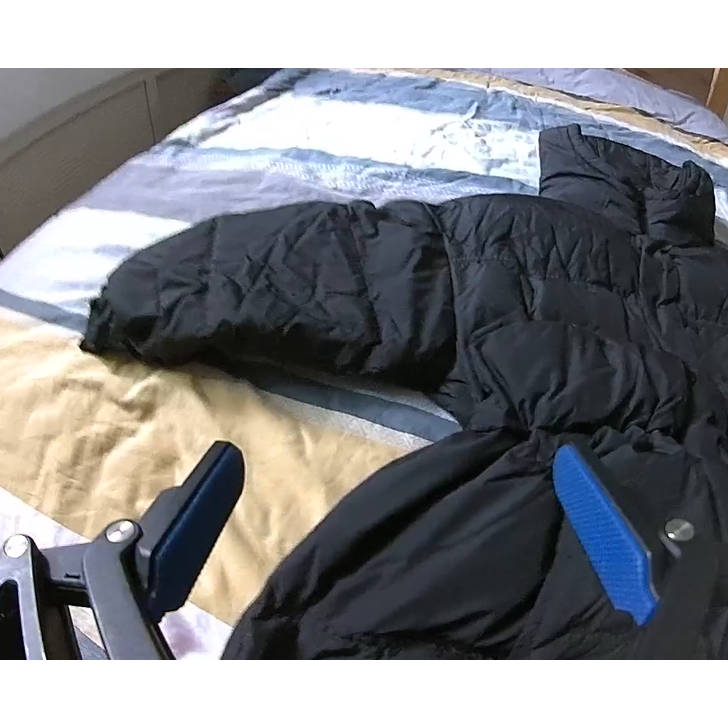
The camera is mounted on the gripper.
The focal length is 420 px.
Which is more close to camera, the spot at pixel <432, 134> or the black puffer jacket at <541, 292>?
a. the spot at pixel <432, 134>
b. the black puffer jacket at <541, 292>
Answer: b
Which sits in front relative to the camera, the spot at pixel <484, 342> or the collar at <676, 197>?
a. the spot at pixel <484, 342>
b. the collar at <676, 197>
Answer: a
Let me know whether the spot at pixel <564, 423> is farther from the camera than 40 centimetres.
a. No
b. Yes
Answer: a
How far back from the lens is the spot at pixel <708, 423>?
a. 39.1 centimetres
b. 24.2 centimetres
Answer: b
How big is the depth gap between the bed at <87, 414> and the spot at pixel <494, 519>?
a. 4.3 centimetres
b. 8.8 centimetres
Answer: b
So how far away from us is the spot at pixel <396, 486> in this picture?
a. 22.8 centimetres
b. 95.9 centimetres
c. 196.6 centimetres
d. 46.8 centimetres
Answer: a
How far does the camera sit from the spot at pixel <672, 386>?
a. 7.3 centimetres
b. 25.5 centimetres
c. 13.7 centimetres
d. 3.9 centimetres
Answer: b
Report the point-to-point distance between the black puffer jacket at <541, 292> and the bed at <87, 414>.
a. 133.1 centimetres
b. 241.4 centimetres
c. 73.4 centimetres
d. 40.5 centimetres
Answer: d
